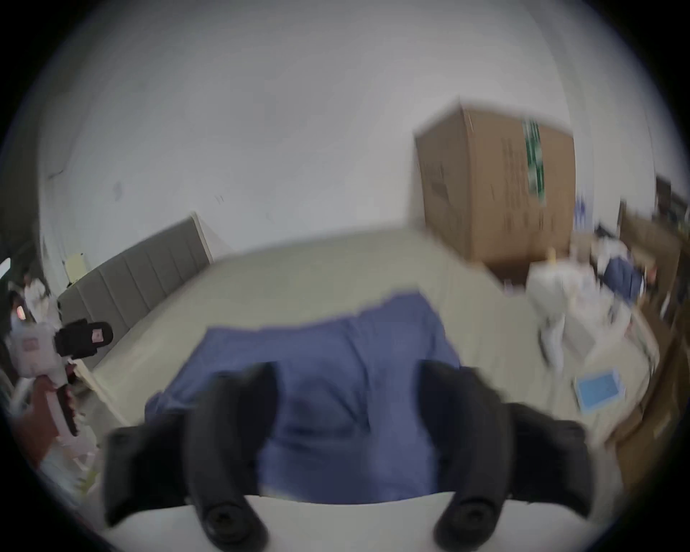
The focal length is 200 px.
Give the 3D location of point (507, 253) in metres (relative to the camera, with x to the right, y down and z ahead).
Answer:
(0.562, -0.080, 0.556)

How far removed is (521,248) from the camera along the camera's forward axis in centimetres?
53.8

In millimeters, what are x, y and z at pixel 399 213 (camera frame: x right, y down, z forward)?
(323, -370, 1135)

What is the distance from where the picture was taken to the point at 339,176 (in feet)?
3.486

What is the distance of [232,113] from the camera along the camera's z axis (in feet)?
2.850

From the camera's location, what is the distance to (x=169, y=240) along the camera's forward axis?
36.86 inches

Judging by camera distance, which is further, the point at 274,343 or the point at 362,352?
the point at 274,343

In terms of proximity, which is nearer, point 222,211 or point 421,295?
point 421,295

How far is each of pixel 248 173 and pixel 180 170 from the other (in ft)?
2.010

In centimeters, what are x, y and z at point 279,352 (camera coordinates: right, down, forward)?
(-14.1, 16.3, 40.7)

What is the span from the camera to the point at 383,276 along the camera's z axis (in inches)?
25.65

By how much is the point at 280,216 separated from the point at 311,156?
1.347 ft

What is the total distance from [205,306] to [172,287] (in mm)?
538

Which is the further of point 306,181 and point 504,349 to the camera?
point 306,181

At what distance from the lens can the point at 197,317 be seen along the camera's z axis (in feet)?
2.042

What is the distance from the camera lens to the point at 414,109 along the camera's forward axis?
836 millimetres

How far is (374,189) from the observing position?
108.5 centimetres

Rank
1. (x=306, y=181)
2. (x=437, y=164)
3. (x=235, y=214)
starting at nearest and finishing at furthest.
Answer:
1. (x=437, y=164)
2. (x=306, y=181)
3. (x=235, y=214)

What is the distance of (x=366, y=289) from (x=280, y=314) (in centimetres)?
26.0

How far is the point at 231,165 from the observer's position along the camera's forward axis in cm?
104.1

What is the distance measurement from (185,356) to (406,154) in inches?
51.84

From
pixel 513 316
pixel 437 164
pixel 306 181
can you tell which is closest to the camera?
pixel 513 316

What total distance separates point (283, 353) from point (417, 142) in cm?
115.7
